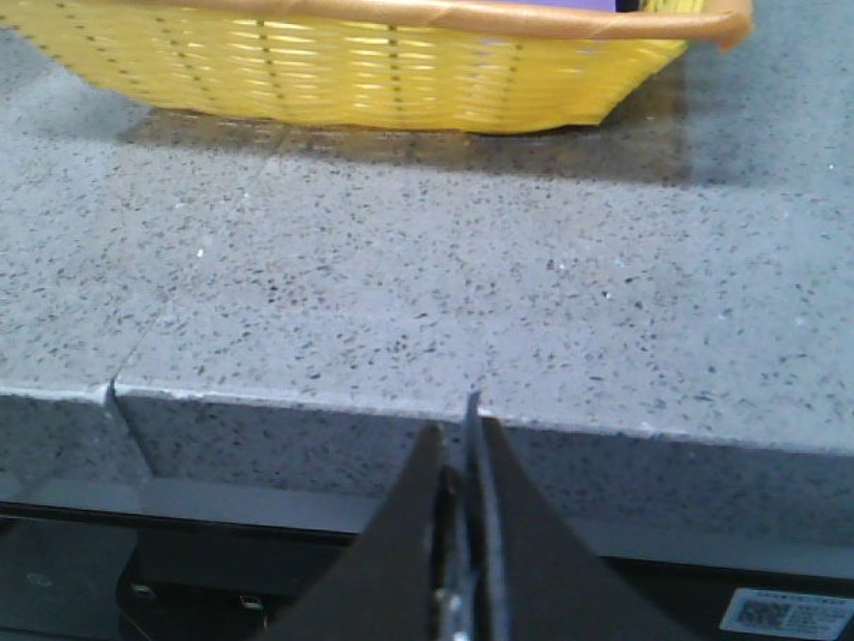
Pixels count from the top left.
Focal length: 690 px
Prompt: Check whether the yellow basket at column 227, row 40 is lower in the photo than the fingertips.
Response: no

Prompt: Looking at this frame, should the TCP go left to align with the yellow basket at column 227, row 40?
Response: yes

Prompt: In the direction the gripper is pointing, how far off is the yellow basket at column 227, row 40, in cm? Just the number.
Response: 16.0

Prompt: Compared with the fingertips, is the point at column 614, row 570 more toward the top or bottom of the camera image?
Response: bottom

